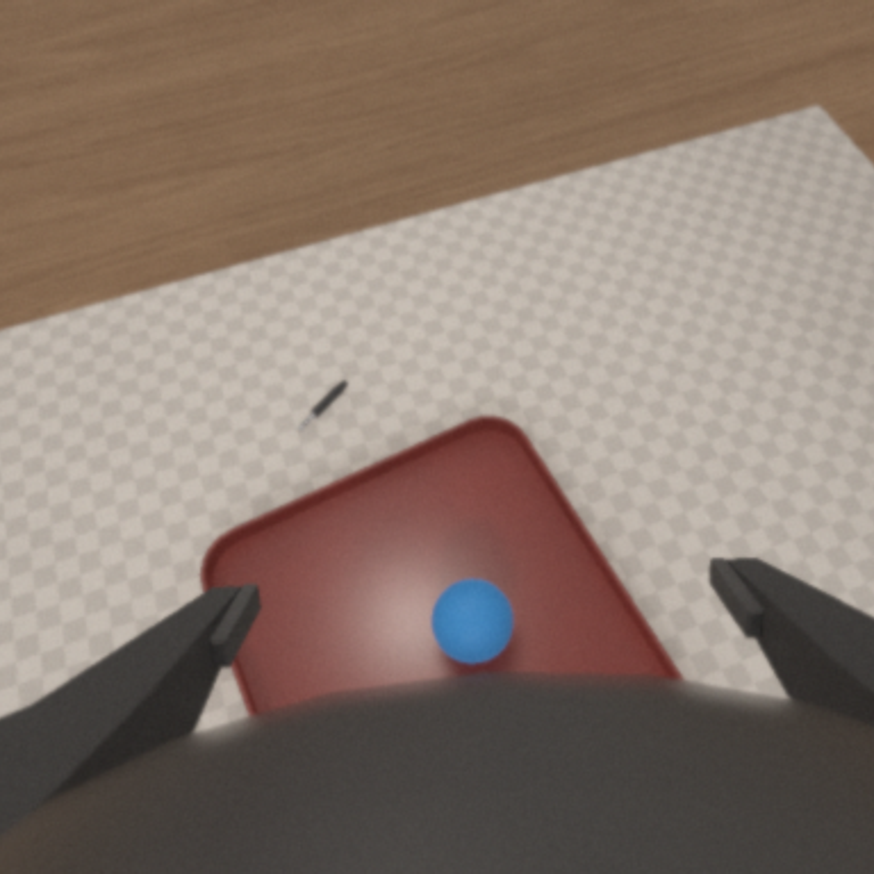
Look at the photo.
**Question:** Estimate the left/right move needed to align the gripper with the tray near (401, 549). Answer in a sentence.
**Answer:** The horizontal offset in the image from the tool tip to the tray near (401, 549) is 40 mm left.

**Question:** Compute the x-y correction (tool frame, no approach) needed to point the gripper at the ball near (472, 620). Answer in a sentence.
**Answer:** Getting the TCP in line with the ball near (472, 620) takes 0 mm left and 136 mm down.

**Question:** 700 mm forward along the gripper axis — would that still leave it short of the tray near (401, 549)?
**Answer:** no

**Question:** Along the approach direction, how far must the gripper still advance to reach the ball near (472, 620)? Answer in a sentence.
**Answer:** Along the gripper's pointing direction, the ball near (472, 620) lies ahead of the fingertips by 230 mm.

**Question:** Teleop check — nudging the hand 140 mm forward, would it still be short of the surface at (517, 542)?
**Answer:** yes

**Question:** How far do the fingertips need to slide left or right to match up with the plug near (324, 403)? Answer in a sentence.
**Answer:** Seen from the wrist camera, the plug near (324, 403) is offset from the fingertips by 93 mm left.

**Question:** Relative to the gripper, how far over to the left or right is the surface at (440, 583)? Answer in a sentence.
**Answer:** To be in line with the surface at (440, 583), the fingertips should slide 18 mm left.

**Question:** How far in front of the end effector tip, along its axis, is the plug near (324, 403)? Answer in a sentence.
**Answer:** The axial distance from the jaws to the plug near (324, 403) is 366 mm.

